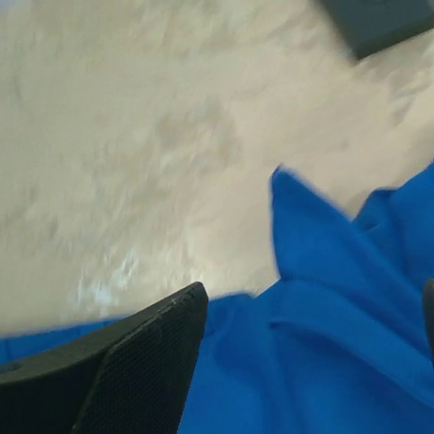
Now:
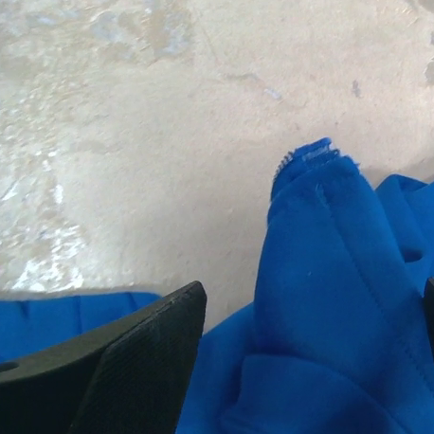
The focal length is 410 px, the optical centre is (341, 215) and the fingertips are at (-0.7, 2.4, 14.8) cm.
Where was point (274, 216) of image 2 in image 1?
[275, 226]
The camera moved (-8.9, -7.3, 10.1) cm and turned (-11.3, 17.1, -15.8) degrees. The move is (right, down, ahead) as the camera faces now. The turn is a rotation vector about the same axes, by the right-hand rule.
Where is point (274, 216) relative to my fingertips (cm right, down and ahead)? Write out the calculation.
In image 1: (275, 226)
Lens distortion: small
With the camera's turn undone = (275, 226) rotated by (11.3, -17.1, 15.8) degrees = (149, 103)
Parallax in x = 149 − 274 = -125 px
Pixels from centre = 149 − 341 = -192 px
Depth = (focal length × move right − pixels from centre × move ahead) / parallax = (410 × (-8.9) − (-192) × 10.1) / (-125) = (-3649 − (-1939.2)) / (-125) = -1709.8 / (-125) = 13.7 cm
Right of the camera = (x − centre x) × depth / focal length = (274 − 341) × 13.7 / 410 = -2.2 cm
Down from the camera = (y − centre y) × depth / focal length = (216 − 215) × 13.7 / 410 = 0.0 cm
Offset = (right, down, depth) − fingertips = (-2.2, 0.0, 13.7) − (-0.7, 2.4, 14.8) = (-1.5, -2.4, -1.1) cm
If I closed now, would that point be between the fingertips? no
